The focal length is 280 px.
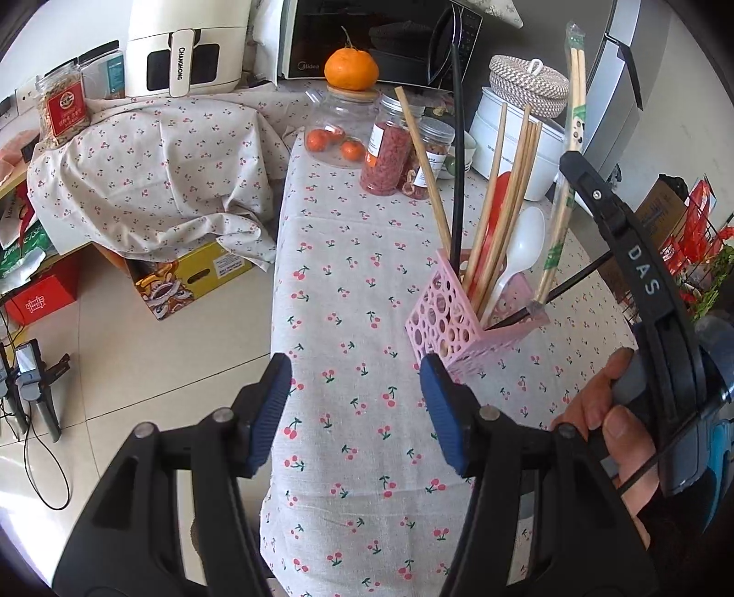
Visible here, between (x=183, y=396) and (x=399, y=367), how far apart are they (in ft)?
1.489

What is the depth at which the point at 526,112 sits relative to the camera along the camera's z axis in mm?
159

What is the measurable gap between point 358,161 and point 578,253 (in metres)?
0.468

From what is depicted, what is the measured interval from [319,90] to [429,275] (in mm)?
367

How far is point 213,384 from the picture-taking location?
484mm

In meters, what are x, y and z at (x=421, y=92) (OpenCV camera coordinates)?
(0.166, -0.490, 0.566)

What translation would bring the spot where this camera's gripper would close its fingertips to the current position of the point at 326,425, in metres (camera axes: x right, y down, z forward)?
(-0.021, 0.071, 0.070)

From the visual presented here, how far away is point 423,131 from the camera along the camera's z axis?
32.6 cm

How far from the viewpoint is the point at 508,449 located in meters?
0.060

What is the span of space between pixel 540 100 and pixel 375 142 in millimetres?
319

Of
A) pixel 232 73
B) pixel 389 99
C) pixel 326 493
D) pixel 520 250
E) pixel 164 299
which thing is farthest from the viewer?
pixel 164 299

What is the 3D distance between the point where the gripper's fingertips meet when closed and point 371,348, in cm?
12.2

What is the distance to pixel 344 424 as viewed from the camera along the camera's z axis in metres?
0.204

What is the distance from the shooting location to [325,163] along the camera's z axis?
42.1cm

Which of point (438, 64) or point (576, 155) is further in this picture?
point (438, 64)

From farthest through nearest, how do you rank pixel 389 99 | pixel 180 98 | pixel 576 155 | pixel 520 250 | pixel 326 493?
pixel 180 98, pixel 389 99, pixel 520 250, pixel 326 493, pixel 576 155

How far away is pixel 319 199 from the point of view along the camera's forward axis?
361 mm

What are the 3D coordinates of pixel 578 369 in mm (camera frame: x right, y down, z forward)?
(290, 104, 269)

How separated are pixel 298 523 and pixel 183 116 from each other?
0.543 meters

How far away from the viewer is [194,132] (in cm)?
35.2

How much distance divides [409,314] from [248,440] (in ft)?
0.756

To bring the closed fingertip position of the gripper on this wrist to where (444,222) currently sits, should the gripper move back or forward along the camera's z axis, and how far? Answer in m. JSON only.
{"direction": "forward", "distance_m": 0.044}

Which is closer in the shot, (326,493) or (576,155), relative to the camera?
(576,155)

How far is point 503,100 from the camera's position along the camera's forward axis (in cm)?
37.0

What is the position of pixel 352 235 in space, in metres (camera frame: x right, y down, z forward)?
(-0.003, -0.063, 0.331)

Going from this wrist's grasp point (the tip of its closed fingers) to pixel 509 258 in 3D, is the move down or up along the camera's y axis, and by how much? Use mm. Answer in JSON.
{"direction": "up", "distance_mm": 60}

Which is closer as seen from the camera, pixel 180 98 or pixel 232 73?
pixel 180 98
